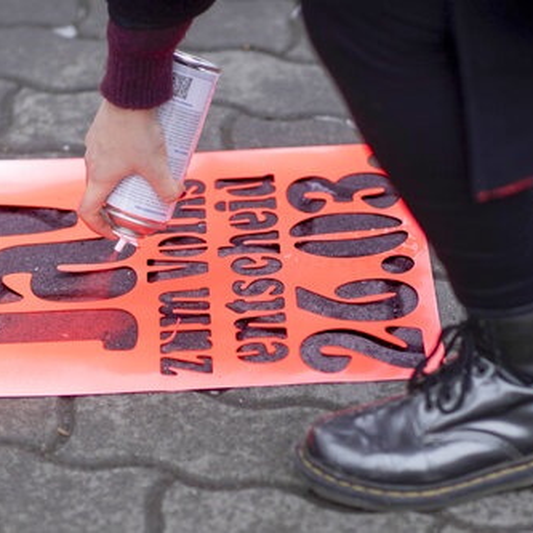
### What's the maroon knit sleeve cuff's width?
0.3 feet

### Please estimate how far the orange poster at 180,290 lies from the maroon knit sleeve cuff at 140,64.
1.0 feet

### Give the true size of the spray paint can along its longest axis.
0.6 feet

### Could you figure out which of the black leather boot at 479,418 and the orange poster is farther away?
The orange poster

